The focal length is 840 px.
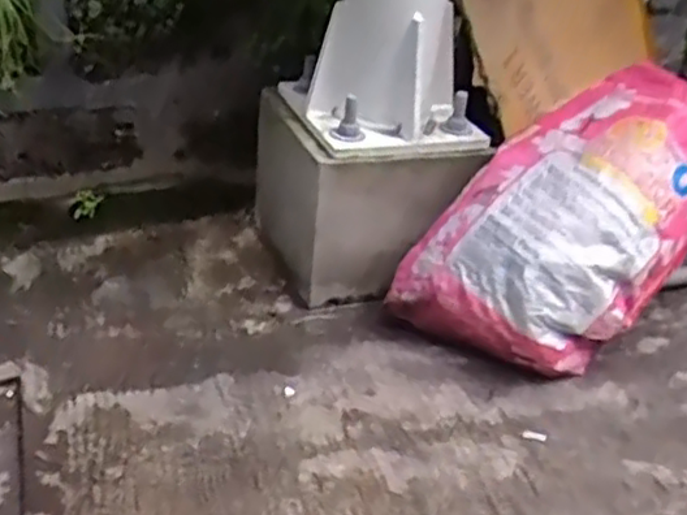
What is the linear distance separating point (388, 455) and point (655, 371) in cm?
51.2

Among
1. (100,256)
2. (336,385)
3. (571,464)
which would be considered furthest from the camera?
(100,256)

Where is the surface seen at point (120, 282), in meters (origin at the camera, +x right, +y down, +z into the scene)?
(-0.416, 0.047, 1.560)

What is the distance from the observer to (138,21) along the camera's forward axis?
1554 millimetres

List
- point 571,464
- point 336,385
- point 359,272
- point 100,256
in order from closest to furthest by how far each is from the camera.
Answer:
point 571,464 < point 336,385 < point 359,272 < point 100,256

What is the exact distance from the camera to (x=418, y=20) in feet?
4.74

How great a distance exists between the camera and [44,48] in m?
1.51

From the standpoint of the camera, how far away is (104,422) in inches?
50.70

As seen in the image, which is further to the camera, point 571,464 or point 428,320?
point 428,320

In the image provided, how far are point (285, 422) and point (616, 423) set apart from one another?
52.1 cm

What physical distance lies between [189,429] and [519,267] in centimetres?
58.0

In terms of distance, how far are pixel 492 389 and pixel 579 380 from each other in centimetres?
16.0

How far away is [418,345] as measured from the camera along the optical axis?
145.5 cm

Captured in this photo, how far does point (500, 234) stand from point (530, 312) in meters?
0.14

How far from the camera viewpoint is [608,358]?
1.46 m

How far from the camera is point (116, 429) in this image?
50.19 inches

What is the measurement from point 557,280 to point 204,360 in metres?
0.60

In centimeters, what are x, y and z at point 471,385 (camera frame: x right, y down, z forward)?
(20.8, 20.8, 135.6)

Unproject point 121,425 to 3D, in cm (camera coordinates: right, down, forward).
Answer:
(-34.1, 25.9, 128.4)

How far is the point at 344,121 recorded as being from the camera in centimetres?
143.0

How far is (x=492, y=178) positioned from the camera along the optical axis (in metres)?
1.41

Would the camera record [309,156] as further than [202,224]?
No

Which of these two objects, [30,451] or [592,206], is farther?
[592,206]
